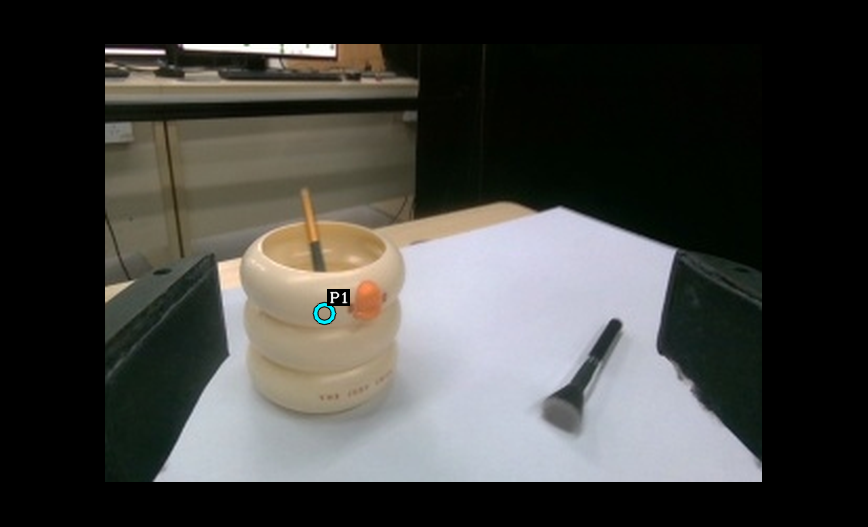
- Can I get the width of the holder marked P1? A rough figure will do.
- 10 cm
